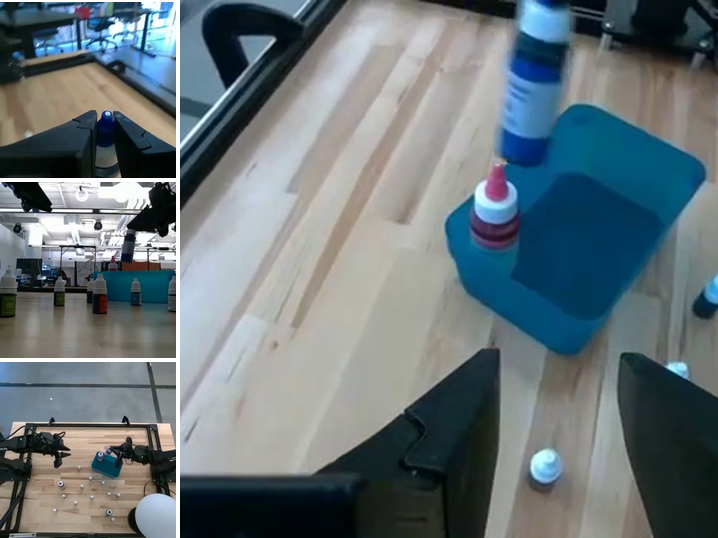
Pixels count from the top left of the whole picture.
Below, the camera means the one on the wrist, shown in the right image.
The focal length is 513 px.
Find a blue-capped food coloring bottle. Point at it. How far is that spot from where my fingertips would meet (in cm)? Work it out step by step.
Where the fingertips would meet: at (570, 378), depth ≈ 11.0 cm
Blue-capped food coloring bottle: at (532, 80), depth ≈ 29.7 cm
Forward = object depth − fingertip depth = 29.7 − 11.0 = 18.7 cm
Right of the fingertips ≈ -0.4 cm
Down from the fingertips ≈ -14.0 cm
Total distance = √(forward² + right² + down²) = √(18.7² + (-0.4)² + (-14.0)²) = 23.4 cm
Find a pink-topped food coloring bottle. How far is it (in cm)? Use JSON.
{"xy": [494, 213], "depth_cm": 31.8}
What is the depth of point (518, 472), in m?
0.33
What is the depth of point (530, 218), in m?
0.44
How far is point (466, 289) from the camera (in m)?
0.39
